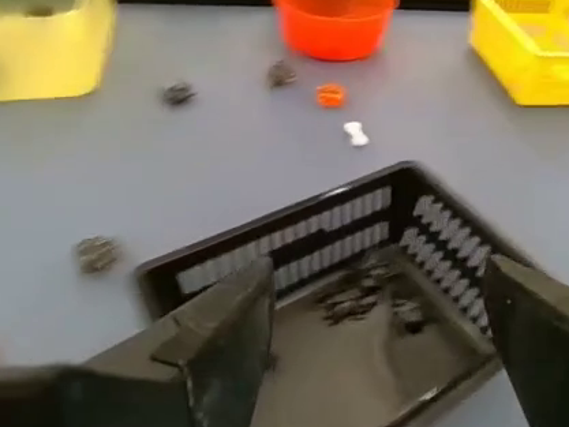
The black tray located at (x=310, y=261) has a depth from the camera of 234 millimeters.
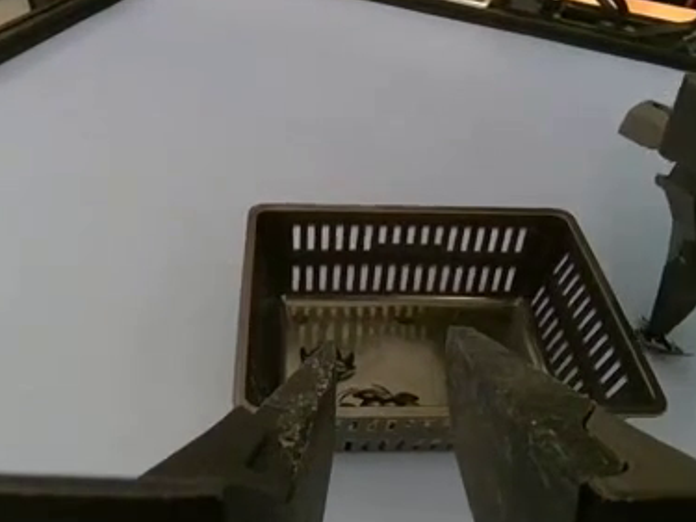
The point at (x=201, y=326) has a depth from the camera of 294 millimeters.
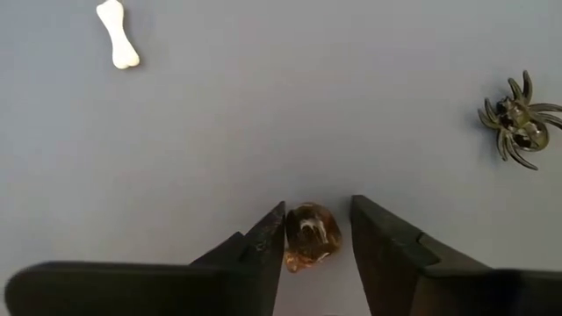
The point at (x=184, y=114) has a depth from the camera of 111 millimeters.
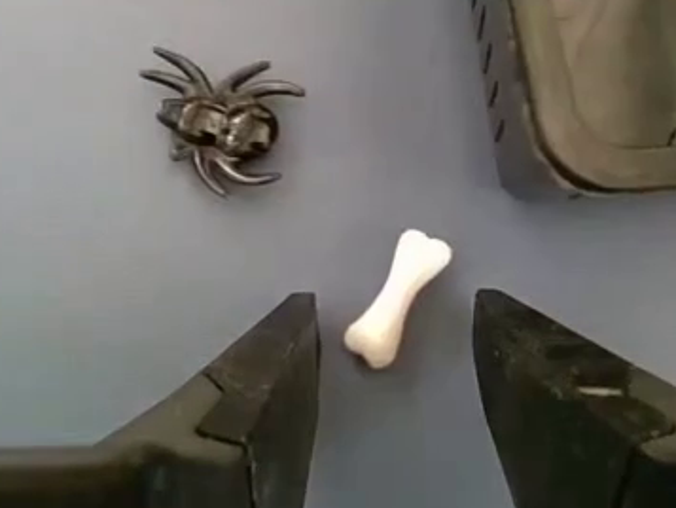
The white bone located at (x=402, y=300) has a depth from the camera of 112 millimeters.
